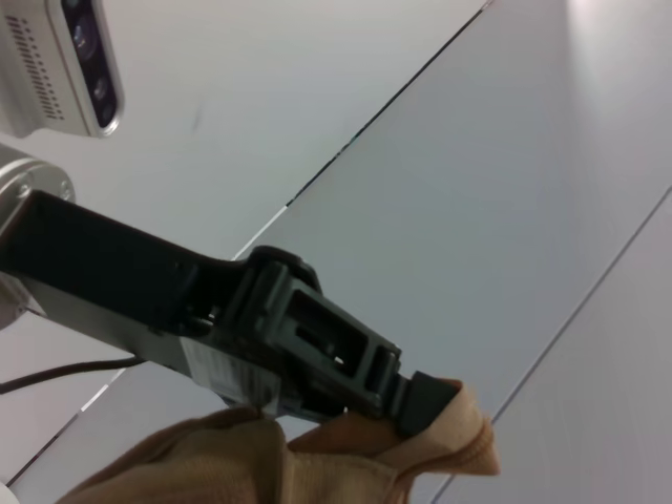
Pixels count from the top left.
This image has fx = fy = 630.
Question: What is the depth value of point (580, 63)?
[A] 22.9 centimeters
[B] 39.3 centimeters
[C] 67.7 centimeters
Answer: C

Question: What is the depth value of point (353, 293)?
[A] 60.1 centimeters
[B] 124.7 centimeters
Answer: A

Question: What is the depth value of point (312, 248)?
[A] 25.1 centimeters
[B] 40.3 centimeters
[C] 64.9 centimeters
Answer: C

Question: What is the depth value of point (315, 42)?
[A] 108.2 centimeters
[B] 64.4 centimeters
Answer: B

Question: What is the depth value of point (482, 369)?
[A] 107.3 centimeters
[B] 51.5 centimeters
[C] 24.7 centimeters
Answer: B

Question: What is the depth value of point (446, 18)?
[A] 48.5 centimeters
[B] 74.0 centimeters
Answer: B

